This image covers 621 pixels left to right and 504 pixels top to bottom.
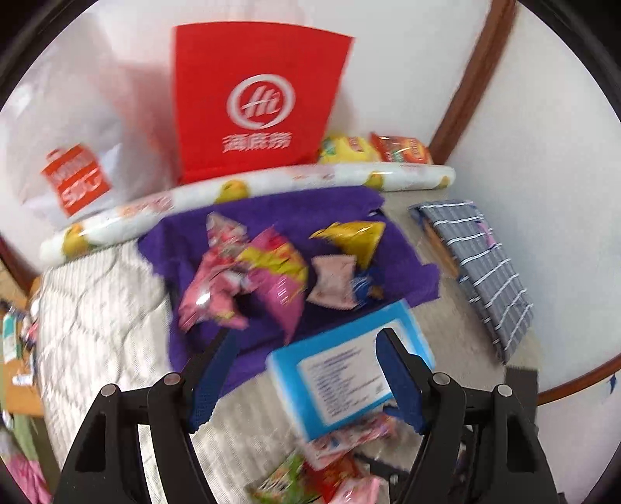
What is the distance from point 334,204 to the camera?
36.7 cm

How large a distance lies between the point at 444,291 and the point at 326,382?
277 mm

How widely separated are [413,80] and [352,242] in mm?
479

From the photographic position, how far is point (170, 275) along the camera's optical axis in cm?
23.6

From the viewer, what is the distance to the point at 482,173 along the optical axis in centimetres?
51.7

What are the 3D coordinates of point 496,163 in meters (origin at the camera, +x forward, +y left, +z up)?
(0.459, -0.535, 0.299)

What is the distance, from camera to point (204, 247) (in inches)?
11.64

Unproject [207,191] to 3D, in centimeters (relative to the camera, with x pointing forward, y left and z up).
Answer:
(28.4, 13.0, 10.3)

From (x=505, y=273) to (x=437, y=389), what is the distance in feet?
1.709

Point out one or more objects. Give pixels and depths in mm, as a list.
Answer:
- purple towel (287, 216): 345 mm
- red paper bag (255, 101): 247 mm
- yellow packet (355, 236): 303 mm
- fruit-printed roll (271, 186): 320 mm
- small blue wrapper (367, 287): 299 mm
- pale pink sachet (333, 282): 280 mm

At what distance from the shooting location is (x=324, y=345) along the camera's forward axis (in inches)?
8.12

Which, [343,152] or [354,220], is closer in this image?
[354,220]

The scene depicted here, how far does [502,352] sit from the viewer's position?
0.285 meters

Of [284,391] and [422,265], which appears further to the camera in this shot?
[422,265]

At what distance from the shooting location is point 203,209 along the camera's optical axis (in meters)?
0.290

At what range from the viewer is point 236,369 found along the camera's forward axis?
0.201 meters

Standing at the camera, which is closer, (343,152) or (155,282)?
(155,282)

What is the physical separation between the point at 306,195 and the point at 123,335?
0.318 meters
